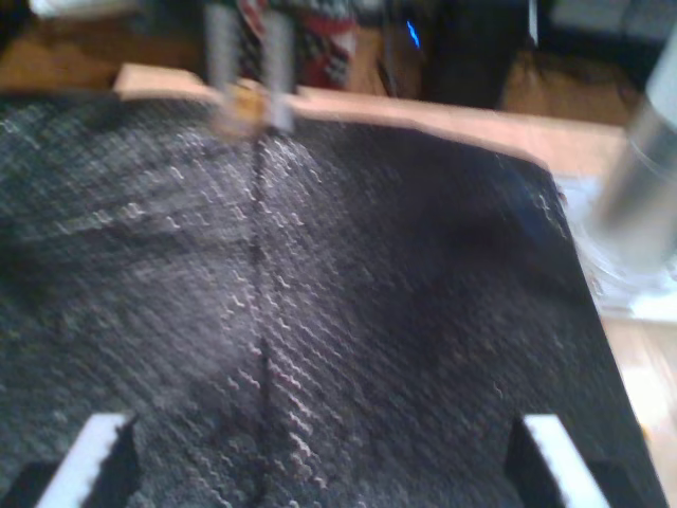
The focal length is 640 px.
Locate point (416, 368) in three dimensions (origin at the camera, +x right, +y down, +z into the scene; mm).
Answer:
(49, 71, 416)

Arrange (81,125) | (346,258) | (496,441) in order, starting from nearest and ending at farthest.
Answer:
(496,441)
(346,258)
(81,125)

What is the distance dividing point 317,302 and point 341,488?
0.132 m

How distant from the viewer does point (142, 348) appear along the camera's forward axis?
1.312ft

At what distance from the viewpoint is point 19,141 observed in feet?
1.651

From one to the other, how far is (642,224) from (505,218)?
14.5 centimetres

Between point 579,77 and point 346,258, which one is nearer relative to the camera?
point 346,258

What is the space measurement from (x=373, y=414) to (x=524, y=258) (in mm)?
195

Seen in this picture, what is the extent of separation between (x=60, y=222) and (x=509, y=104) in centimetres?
194.8

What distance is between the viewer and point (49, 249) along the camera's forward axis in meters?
0.444

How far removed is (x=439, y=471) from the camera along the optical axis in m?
0.367

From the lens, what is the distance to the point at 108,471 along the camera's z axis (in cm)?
11.0

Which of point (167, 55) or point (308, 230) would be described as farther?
point (167, 55)

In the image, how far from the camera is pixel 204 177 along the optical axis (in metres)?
0.507

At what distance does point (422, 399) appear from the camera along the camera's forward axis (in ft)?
1.315

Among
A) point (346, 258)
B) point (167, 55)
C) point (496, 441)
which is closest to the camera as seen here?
point (496, 441)

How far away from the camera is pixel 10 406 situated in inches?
14.31

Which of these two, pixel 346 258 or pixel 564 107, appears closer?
pixel 346 258

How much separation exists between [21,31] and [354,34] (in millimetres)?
1262

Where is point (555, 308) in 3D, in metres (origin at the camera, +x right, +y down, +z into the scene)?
(0.158, 0.036, 0.474)

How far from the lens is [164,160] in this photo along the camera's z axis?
20.12 inches

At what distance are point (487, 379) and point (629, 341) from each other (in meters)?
0.220

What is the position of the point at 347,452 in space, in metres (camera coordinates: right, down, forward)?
(0.004, 0.110, 0.369)
